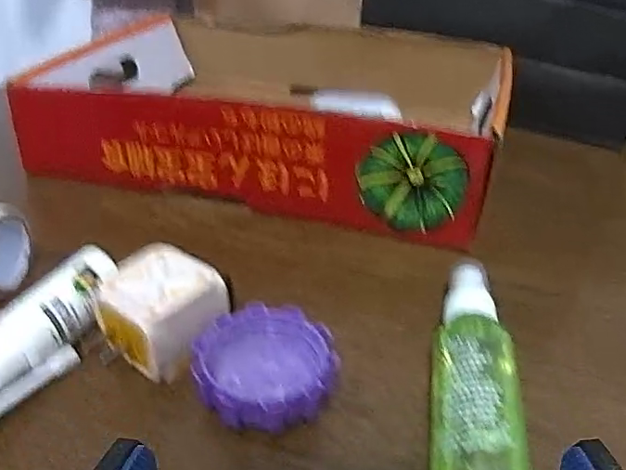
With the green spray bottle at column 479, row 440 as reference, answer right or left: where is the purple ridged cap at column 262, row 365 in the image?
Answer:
left
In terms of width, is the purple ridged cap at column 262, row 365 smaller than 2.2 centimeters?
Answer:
no
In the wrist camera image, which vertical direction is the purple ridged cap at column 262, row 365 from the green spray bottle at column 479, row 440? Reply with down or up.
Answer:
up
